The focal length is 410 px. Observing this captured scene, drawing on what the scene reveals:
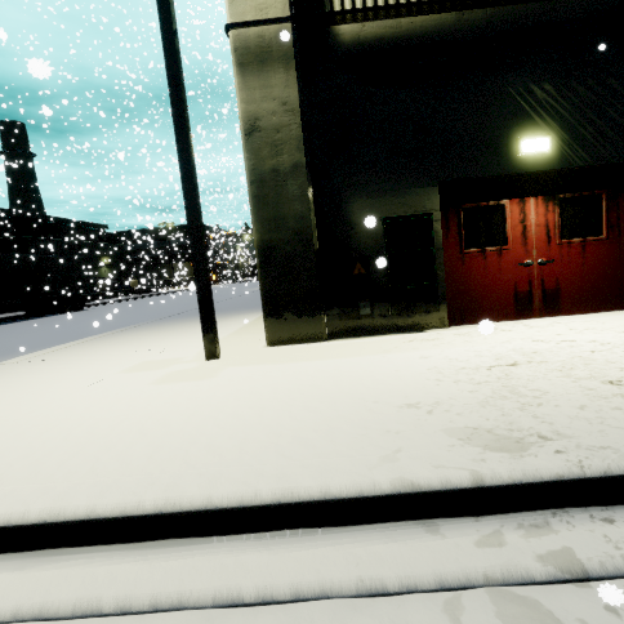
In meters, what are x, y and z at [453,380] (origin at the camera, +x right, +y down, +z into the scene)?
(1.36, 0.66, 3.86)

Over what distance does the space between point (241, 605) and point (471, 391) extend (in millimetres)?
2451

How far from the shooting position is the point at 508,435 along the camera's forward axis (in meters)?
2.60

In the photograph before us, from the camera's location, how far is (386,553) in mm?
1951

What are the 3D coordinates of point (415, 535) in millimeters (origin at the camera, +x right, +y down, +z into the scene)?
(531, 1134, 2060)

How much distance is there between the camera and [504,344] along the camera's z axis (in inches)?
198

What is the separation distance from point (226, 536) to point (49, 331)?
1764 centimetres

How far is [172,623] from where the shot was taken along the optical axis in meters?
1.85

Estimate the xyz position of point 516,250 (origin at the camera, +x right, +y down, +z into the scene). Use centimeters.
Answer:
(336, -100, 653)

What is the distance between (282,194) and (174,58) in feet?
7.43

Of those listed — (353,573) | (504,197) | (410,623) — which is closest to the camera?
(410,623)

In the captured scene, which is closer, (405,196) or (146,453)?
(146,453)

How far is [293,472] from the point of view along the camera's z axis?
2404 millimetres

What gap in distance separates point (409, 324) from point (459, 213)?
198cm

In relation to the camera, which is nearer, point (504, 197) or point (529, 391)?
point (529, 391)

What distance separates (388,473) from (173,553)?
3.89 feet

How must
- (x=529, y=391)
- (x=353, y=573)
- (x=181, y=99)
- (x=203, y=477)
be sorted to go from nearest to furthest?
(x=353, y=573), (x=203, y=477), (x=529, y=391), (x=181, y=99)

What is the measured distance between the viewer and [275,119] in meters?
6.34

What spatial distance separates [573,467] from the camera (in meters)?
2.09

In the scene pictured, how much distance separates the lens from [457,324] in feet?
22.2

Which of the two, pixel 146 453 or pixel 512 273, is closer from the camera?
pixel 146 453

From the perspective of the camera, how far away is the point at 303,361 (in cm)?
541

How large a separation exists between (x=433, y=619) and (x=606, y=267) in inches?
265
